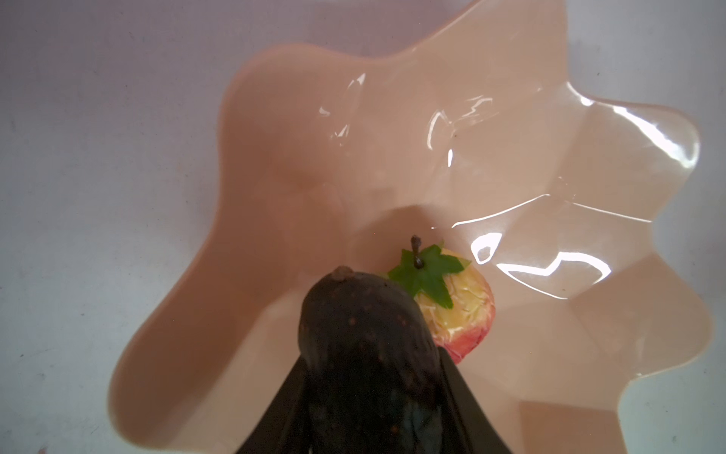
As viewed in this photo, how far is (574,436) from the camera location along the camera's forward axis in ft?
0.49

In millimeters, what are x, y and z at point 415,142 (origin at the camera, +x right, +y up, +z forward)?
(23, 34, 116)

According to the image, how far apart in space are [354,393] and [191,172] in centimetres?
12.5

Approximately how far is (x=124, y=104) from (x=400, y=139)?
0.13 m

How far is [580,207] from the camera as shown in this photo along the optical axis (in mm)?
139

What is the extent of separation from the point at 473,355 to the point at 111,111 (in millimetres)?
237

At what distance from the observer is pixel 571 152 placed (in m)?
0.12

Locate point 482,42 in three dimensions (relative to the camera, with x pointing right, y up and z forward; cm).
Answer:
(4.2, 6.0, 9.0)

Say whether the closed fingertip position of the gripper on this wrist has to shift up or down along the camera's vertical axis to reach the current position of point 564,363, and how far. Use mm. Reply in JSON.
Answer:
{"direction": "down", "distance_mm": 31}

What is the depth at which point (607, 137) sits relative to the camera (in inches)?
4.56

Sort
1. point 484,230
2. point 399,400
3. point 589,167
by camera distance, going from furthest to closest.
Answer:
1. point 484,230
2. point 589,167
3. point 399,400

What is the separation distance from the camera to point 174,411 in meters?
0.09

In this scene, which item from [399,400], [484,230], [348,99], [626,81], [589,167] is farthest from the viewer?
[626,81]

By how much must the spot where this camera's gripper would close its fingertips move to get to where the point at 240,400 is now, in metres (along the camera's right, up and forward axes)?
(-0.052, -0.019, 0.013)

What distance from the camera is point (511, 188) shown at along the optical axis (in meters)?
0.14

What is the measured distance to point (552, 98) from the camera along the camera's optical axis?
10.8 centimetres

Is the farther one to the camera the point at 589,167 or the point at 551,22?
the point at 589,167

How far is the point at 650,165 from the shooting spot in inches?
4.62

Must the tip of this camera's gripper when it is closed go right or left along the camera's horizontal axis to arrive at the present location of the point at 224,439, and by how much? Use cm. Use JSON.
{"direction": "left", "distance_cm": 5.5}

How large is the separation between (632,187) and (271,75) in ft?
0.55

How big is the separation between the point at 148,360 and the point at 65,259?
92 millimetres

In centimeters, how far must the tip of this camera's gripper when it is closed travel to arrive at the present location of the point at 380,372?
3.4

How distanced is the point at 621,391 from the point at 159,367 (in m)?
0.23

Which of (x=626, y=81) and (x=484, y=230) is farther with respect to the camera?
(x=626, y=81)

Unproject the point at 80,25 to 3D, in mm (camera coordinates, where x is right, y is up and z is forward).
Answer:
(-126, 82, 113)

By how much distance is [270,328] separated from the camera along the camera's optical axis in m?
0.12
